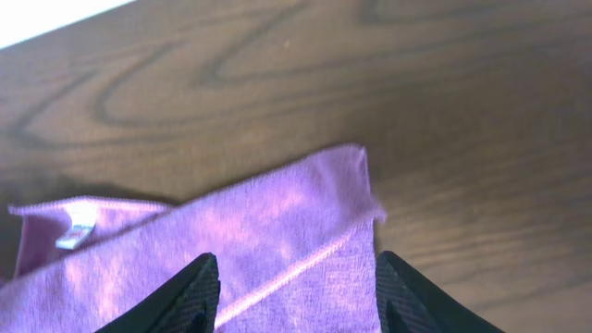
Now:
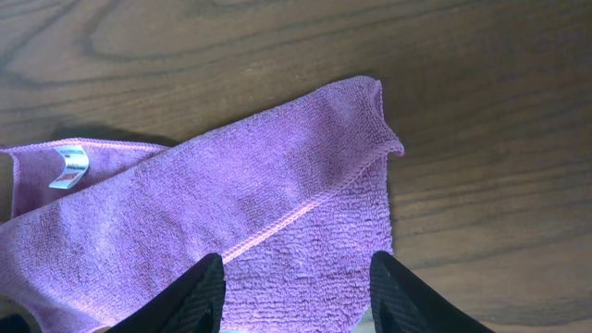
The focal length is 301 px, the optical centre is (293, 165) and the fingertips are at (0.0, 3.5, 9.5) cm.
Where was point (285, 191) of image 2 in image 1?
[280, 252]
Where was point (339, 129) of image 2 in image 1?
[328, 196]
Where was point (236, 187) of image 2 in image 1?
[234, 248]
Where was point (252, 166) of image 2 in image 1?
[249, 229]
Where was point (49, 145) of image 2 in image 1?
[60, 205]
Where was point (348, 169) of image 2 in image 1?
[337, 231]
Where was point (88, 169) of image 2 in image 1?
[94, 229]
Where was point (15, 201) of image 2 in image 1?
[20, 260]
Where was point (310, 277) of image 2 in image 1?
out of view
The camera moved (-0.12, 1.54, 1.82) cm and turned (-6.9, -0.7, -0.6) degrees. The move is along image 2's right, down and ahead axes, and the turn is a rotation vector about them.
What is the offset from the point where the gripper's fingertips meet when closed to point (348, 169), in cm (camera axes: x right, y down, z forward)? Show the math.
Match in image 1: (337, 231)
Lens distortion: small
Corrected for the turn = (337, 231) rotated by (6.9, 0.7, 0.6) degrees = (339, 194)
Parallax in y = 194 - 169 = 25 px
Pixels from centre = 194 - 165 = 29 px
Depth = (focal length * move down - pixels from centre * move ahead) / parallax = (301 * 1.54 - 29 * 1.82) / 25 = (463.54 - 52.78) / 25 = 410.76 / 25 = 16.4 cm
Right of the camera = (x - centre x) * depth / focal length = (348 - 293) * 16.4 / 301 = 3.0 cm
Down from the camera = (y - centre y) * depth / focal length = (169 - 165) * 16.4 / 301 = 0.2 cm
Offset = (right, down, depth) - fingertips = (3.0, 0.2, 16.4) - (0.0, 3.5, 9.5) = (3.0, -3.3, 6.9) cm
Would closing now pinch that exact spot? no
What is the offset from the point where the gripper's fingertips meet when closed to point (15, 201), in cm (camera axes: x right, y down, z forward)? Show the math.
Match in image 1: (20, 260)
Lens distortion: small
Corrected for the turn = (20, 260) rotated by (6.9, 0.7, 0.6) degrees = (34, 218)
Parallax in x = 34 - 15 = 19 px
Pixels from centre = 34 - 293 = -259 px
Depth = (focal length * move right - pixels from centre * move ahead) / parallax = (301 * (-0.12) - (-259) * 1.82) / 19 = (-36.12 - (-471.38)) / 19 = 435.26 / 19 = 22.9 cm
Right of the camera: about -21.4 cm
Down from the camera: about 2.8 cm
Offset = (right, down, depth) - fingertips = (-21.4, 2.8, 22.9) - (0.0, 3.5, 9.5) = (-21.4, -0.7, 13.4) cm
Would closing now pinch that exact spot? no
